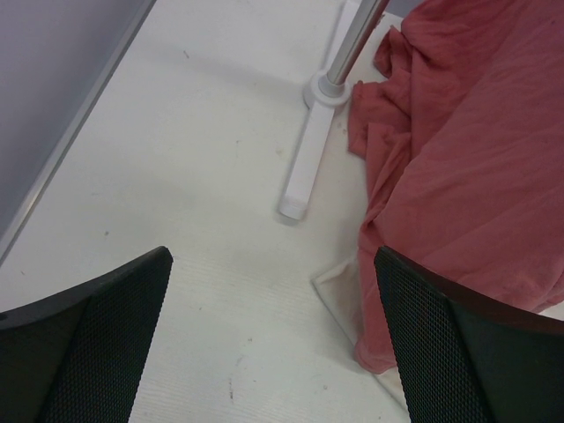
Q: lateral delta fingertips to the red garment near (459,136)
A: 16.4 cm to the right
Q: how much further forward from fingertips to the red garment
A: 17.5 cm
